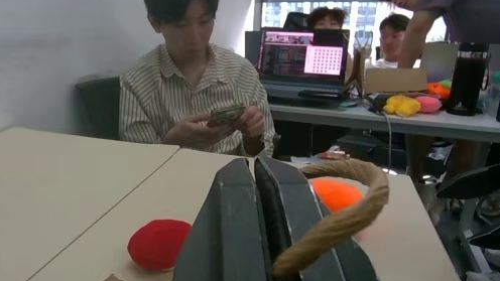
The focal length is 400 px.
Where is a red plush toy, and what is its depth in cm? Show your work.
Position in the image: (155, 244)
Endpoints: (144, 268), (167, 220)
Span in the image = √((167 - 144)² + (268 - 220)²) = 53 px
Actual span ≈ 5.7 cm
Depth = focal length · actual span / span in the image = 400 · 5.7 / 53 = 43.0 cm
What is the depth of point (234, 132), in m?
1.02
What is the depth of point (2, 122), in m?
0.93
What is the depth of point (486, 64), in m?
1.21
